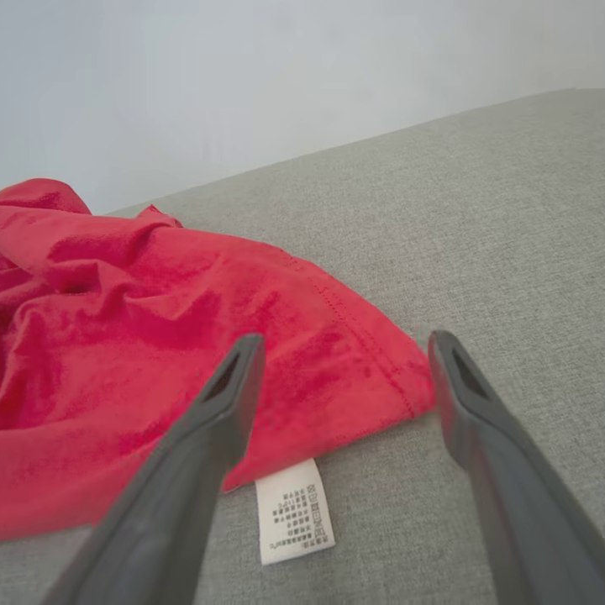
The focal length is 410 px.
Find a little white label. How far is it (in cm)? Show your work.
Position in the image: (293, 513)
Edge pixels: (279, 471), (299, 556)
Span in the image = √((299 − 279)² + (556 − 471)²) = 87 px
Actual span ≈ 3.2 cm
Distance from the camera = focal length × actual span ÷ span in the image = 410 × 3.2 ÷ 87 = 15.1 cm
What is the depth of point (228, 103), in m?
0.550
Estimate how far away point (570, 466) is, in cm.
14.3
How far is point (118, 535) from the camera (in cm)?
5.9
